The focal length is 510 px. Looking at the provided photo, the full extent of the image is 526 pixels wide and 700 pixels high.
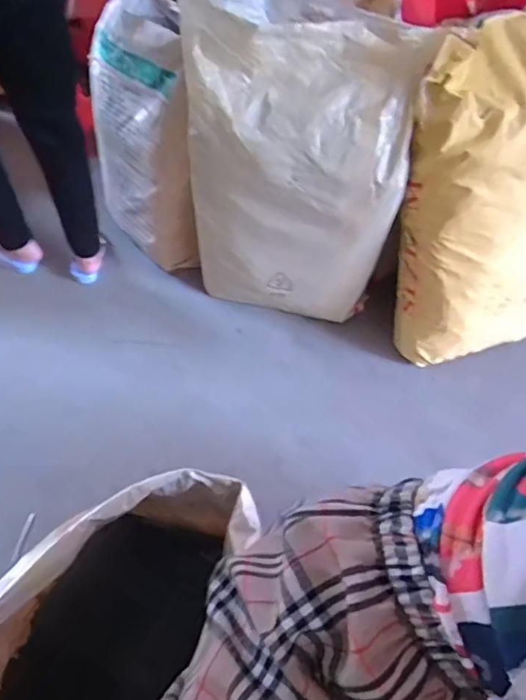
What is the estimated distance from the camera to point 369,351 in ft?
4.270

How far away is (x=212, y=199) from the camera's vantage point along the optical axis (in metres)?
1.094

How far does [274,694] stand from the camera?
236 mm

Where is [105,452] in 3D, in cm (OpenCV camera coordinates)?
(-39.3, 25.2, 124.2)

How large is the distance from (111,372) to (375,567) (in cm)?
115.2

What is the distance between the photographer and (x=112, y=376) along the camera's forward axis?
50.74 inches

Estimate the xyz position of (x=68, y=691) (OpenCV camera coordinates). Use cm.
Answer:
(-26.1, 45.5, 67.8)

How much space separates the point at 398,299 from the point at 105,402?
0.760m

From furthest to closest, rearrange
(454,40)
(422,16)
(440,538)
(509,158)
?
1. (422,16)
2. (509,158)
3. (454,40)
4. (440,538)

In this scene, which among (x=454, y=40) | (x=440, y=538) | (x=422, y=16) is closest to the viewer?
(x=440, y=538)

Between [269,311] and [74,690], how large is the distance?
89.5cm

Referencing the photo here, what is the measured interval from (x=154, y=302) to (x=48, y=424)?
408mm

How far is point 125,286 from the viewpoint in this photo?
1362mm

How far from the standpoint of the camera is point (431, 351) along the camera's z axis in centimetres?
121.9

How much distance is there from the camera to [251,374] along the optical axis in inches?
50.26

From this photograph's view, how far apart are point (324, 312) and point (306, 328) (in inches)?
2.49

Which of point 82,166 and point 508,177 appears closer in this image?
point 508,177

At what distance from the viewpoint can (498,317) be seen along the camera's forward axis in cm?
117.9

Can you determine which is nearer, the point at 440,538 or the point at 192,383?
the point at 440,538

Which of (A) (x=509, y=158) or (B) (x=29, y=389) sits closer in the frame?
(A) (x=509, y=158)

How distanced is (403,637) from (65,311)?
4.124ft

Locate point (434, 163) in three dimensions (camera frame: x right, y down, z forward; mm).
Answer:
(323, -357, 987)

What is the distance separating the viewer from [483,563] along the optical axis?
20.0 cm
